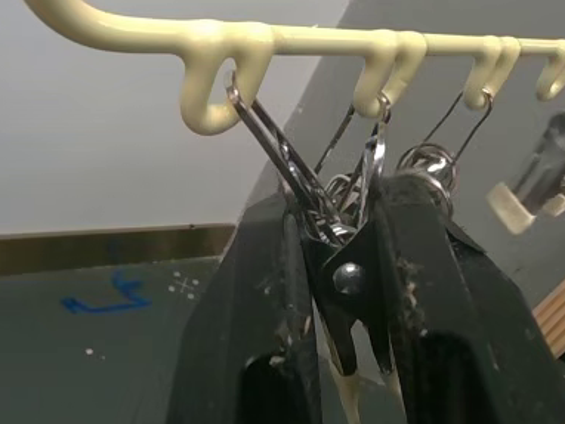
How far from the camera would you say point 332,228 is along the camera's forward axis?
0.098m

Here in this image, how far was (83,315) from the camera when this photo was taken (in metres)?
1.038

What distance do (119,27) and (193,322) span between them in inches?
1.83

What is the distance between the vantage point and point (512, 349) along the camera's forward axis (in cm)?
6.6

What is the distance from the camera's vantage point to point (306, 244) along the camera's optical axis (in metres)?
0.093

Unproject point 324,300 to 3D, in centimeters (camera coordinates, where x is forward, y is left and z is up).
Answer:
(9.0, -0.7, -1.4)

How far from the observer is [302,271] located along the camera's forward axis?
0.080 meters

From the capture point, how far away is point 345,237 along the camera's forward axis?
0.095 metres

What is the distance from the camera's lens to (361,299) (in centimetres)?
8.7

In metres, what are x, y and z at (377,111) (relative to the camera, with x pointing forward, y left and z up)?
(0.120, -0.020, 0.021)

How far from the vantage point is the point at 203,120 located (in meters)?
0.101

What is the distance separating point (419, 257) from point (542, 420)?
0.023m

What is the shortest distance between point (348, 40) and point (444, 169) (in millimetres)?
39

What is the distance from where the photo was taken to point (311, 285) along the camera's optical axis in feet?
0.302

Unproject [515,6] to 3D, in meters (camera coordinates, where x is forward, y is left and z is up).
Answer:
(0.740, -0.310, 0.272)

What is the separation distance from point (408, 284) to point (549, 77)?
0.420 ft
